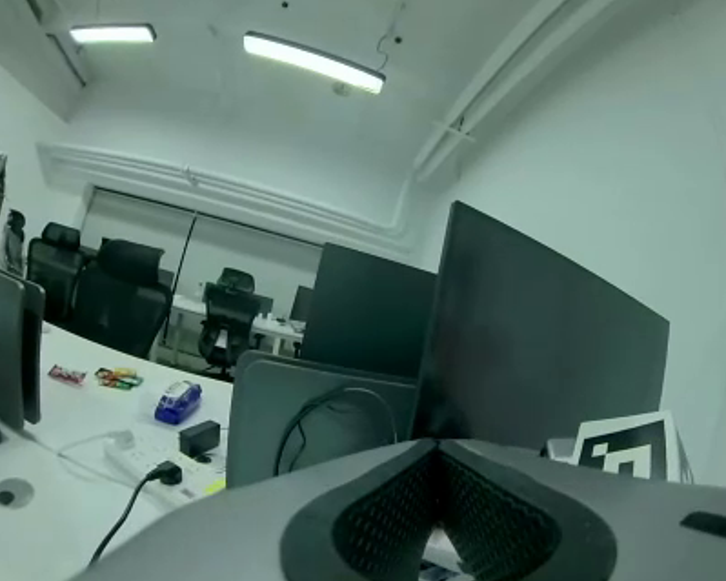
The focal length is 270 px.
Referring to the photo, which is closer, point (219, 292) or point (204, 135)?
point (219, 292)

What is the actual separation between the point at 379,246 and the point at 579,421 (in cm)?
334.4

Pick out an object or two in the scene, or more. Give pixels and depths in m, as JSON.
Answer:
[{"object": "monitor", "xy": [550, 354], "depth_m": 0.264}]

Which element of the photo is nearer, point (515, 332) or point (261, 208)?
point (515, 332)

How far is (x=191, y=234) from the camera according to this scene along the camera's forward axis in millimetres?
3540

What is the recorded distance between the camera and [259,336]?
3132 mm

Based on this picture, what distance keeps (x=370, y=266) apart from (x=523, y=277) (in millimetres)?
325

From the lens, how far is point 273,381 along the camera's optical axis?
0.346 m

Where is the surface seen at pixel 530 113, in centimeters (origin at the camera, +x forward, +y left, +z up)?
(170.2, -123.1, 144.1)

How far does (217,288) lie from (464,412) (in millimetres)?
2804

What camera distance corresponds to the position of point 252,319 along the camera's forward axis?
2638 millimetres

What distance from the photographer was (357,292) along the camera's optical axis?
0.533 metres

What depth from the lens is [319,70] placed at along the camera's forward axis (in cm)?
194.8

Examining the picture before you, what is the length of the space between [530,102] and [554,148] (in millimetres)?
782

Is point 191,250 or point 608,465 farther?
point 191,250

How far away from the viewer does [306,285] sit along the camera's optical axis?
3.657m

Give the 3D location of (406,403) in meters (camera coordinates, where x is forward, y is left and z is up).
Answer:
(0.365, -0.057, -0.159)

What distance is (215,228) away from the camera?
11.769 ft
